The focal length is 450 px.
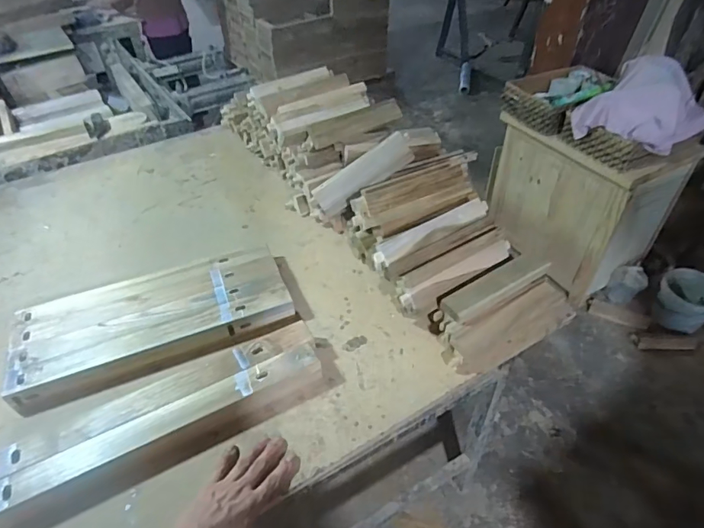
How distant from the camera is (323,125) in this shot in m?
0.90

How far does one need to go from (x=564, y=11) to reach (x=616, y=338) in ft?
4.36

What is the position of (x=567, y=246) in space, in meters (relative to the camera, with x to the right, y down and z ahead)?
(0.868, -0.069, 1.825)

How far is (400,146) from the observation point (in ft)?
2.95

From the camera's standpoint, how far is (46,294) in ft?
2.85

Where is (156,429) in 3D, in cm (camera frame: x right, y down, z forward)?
(-26.9, 22.9, 62.5)

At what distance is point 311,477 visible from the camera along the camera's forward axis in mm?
616

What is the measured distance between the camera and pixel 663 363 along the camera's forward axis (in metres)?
1.68

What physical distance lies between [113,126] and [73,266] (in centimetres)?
57.7

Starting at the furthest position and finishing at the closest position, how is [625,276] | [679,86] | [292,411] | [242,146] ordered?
1. [625,276]
2. [679,86]
3. [242,146]
4. [292,411]

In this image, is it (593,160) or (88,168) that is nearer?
(88,168)

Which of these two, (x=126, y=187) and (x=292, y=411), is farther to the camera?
(x=126, y=187)

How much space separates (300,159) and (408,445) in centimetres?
96.2

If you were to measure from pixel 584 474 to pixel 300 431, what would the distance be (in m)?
1.11

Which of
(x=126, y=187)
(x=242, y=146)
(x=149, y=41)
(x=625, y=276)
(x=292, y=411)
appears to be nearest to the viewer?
(x=292, y=411)

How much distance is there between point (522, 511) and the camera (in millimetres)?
1319

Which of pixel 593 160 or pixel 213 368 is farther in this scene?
pixel 593 160

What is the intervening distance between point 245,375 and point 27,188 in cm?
87.0

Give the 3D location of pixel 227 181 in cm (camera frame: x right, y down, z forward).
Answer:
(-31.2, -20.6, 114.0)

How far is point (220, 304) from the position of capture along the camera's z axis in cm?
78.0

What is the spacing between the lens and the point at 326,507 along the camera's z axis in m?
1.31

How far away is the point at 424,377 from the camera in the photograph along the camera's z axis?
72.2 cm

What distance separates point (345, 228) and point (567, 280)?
4.165 feet
